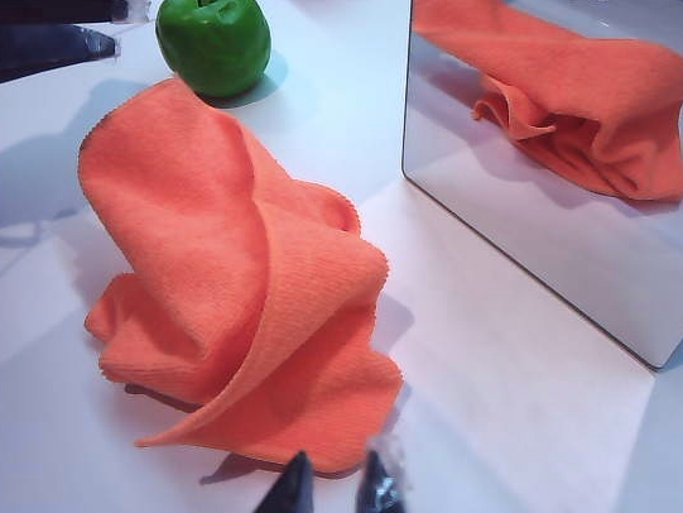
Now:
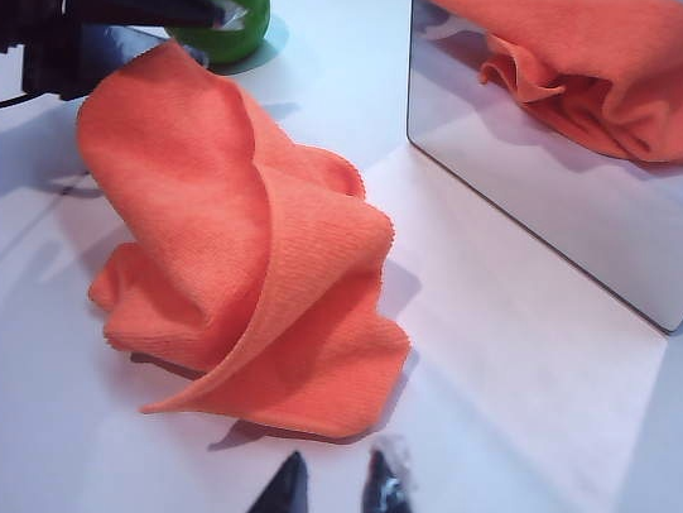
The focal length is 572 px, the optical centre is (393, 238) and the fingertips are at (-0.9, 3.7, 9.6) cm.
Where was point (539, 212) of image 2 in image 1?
[530, 248]
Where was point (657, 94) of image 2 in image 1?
[644, 134]
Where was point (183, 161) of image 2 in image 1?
[183, 194]
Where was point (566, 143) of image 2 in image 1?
[557, 180]
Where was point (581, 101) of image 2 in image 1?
[571, 140]
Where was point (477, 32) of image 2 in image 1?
[471, 71]
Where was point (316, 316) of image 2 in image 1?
[310, 350]
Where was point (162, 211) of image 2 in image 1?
[161, 244]
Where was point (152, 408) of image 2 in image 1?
[146, 442]
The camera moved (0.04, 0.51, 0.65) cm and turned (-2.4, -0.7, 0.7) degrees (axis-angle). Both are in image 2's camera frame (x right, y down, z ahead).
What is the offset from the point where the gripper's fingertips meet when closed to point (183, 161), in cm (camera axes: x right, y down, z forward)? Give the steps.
In image 1: (183, 194)
Lens distortion: small, but there's too little parallax to triangulate reliably
Depth ≈ 30.6 cm
Right of the camera = (x − centre x) × depth ÷ focal length = (183 − 393) × 30.6 ÷ 572 = -11.2 cm
Down from the camera = (y − centre y) × depth ÷ focal length = (161 − 238) × 30.6 ÷ 572 = -4.1 cm
Offset = (right, down, depth) − fingertips = (-11.2, -4.1, 30.6) − (-0.9, 3.7, 9.6) = (-10.3, -7.8, 21.0) cm
Between the fingers? no
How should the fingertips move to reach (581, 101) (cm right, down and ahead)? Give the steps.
In image 1: (571, 140)
Lens distortion: small, but there's too little parallax to triangulate reliably
Depth ≈ 26.2 cm
Right of the camera = (x − centre x) × depth ÷ focal length = (581 − 393) × 26.2 ÷ 572 = 8.6 cm
Down from the camera = (y − centre y) × depth ÷ focal length = (101 − 238) × 26.2 ÷ 572 = -6.3 cm
Offset = (right, down, depth) − fingertips = (8.6, -6.3, 26.2) − (-0.9, 3.7, 9.6) = (9.5, -10.0, 16.6) cm
Between the fingers? no
